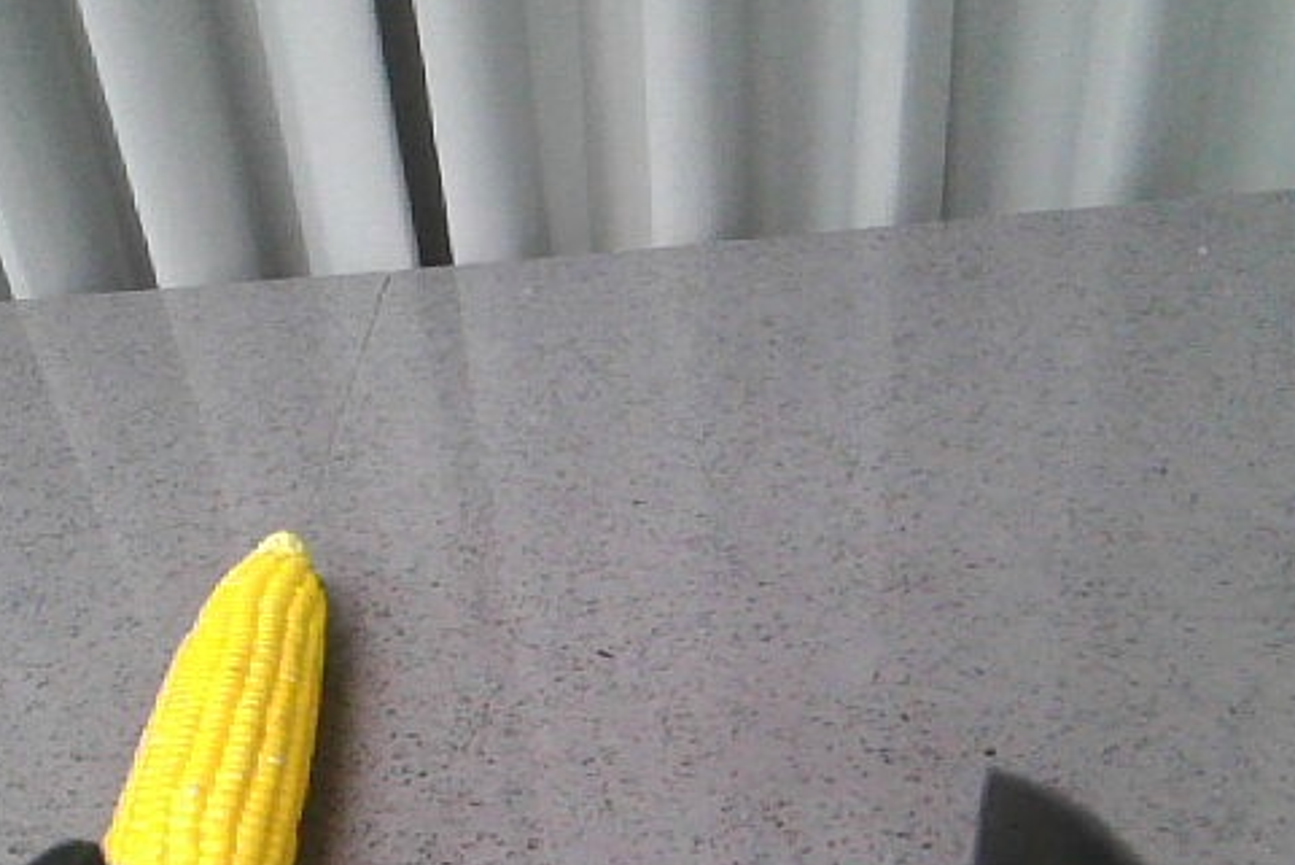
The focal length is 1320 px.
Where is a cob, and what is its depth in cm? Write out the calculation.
Pixel: (205, 823)
Edges: (142, 733), (309, 778)
Apparent size = √((309 − 142)² + (778 − 733)²) = 173 px
Real size ≈ 4.8 cm
Distance = focal length × real size ÷ apparent size = 1320 × 4.8 ÷ 173 = 36.6 cm
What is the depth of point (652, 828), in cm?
37.9
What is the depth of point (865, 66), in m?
0.679
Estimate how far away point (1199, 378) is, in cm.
55.1
